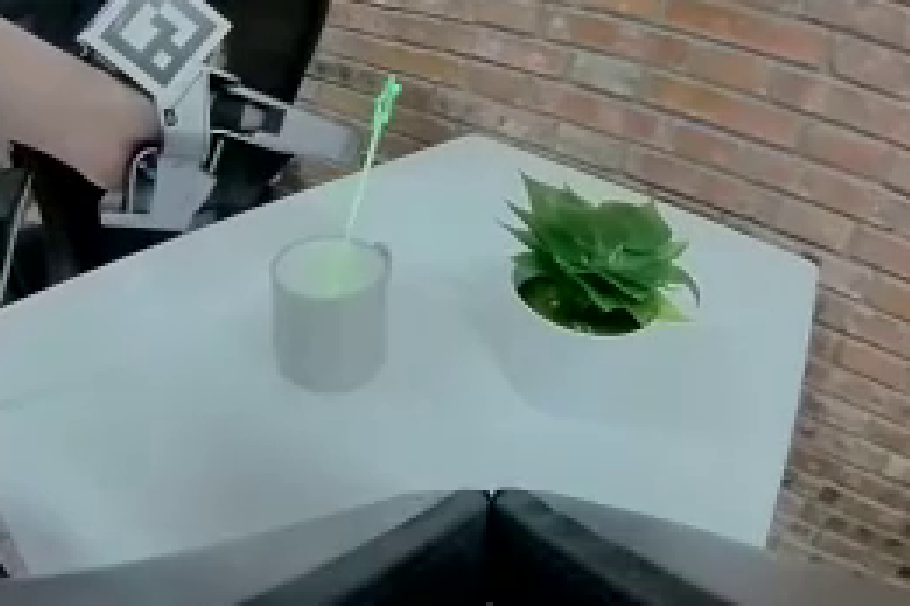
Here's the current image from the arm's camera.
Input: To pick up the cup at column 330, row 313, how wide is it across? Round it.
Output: roughly 3 inches
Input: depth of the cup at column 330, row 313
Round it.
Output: roughly 14 inches
